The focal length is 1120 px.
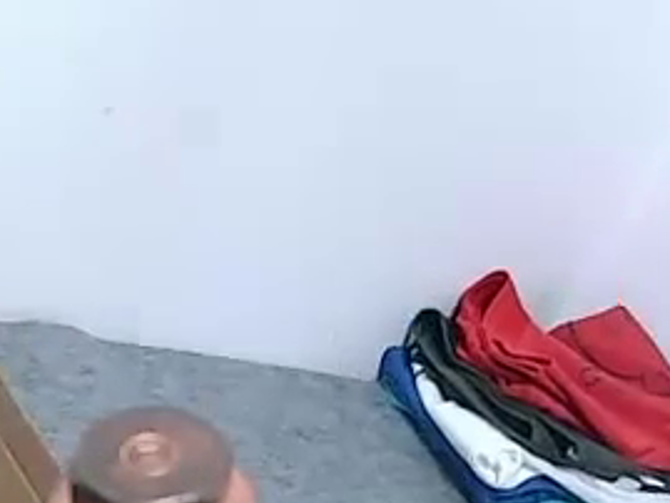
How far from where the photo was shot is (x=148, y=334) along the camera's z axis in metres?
0.66

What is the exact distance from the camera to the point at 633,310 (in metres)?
0.82

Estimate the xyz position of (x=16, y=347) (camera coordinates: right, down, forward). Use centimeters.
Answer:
(-16.7, 5.0, 57.4)

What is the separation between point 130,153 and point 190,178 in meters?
0.04

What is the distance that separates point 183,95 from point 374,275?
0.21 m

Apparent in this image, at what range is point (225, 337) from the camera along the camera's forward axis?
694 mm

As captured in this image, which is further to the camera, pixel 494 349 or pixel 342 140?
pixel 494 349

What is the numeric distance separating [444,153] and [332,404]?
0.17 metres

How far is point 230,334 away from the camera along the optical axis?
696 millimetres

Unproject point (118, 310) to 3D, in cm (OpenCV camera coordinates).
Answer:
(-12.4, 3.3, 63.6)

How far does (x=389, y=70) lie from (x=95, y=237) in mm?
192

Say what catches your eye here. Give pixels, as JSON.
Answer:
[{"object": "copper bolt", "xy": [150, 499]}]

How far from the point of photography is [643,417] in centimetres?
75.2

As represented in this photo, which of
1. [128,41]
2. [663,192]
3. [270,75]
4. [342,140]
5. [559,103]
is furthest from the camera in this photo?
[663,192]

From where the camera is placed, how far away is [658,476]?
0.74 metres

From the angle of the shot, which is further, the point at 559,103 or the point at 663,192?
the point at 663,192

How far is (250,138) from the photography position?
2.047 ft

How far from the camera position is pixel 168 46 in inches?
22.23
